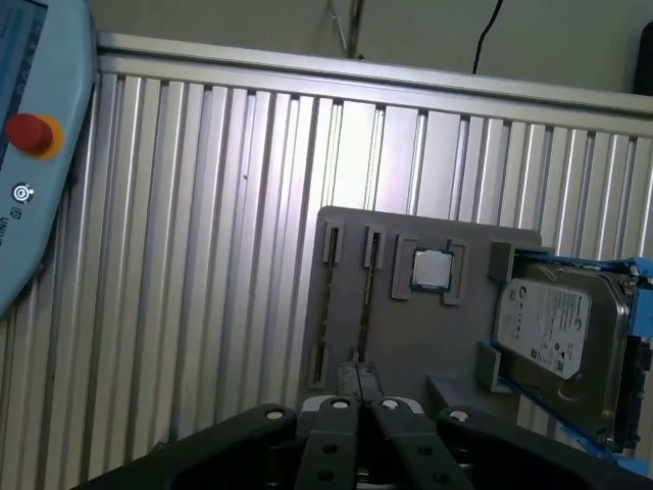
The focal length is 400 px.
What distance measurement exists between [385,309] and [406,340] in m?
0.04

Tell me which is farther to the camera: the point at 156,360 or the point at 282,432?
the point at 156,360

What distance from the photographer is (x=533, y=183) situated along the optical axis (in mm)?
371

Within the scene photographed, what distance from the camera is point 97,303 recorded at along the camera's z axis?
37.4 cm

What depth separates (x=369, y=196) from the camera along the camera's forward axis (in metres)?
0.37

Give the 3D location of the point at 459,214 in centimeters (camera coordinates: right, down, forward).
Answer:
(12.2, -3.2, 37.2)

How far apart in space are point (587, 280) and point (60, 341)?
1.428 ft

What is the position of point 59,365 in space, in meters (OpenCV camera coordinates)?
(-0.250, 0.109, 0.373)

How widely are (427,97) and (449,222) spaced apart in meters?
0.12

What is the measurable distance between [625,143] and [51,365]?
0.58 metres

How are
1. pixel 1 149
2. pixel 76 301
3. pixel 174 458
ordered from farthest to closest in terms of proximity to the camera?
pixel 76 301
pixel 1 149
pixel 174 458

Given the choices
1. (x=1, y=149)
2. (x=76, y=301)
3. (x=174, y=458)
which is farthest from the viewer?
(x=76, y=301)

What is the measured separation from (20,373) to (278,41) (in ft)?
2.89

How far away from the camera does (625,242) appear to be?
0.38 meters

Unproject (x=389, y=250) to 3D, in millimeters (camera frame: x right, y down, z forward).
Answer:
(55, 1, 362)

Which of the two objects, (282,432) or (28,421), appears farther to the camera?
(28,421)

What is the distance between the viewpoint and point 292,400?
376mm

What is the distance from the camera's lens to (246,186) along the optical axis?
37.0 cm

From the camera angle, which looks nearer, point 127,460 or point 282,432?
point 282,432

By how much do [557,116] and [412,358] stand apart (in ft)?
0.86

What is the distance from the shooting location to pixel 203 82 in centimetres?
36.5

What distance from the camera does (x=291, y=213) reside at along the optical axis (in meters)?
0.37

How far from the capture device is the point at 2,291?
0.34 metres
